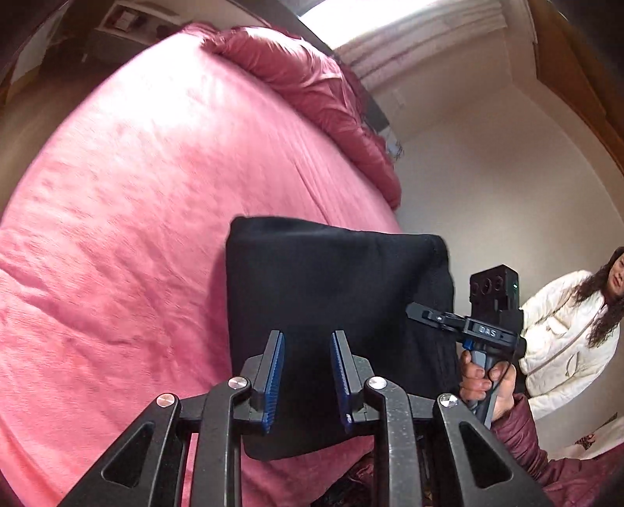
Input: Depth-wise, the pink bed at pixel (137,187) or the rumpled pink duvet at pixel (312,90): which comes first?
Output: Pretty sure it's the pink bed.
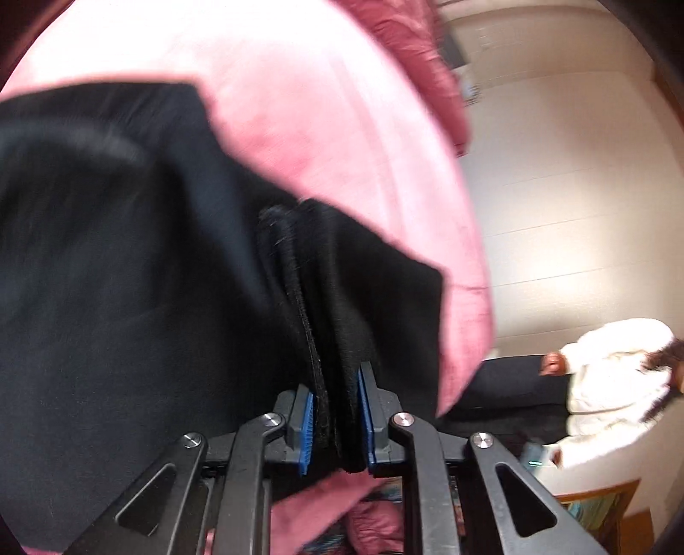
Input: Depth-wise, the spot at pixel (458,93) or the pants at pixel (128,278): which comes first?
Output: Pretty sure it's the pants at pixel (128,278).
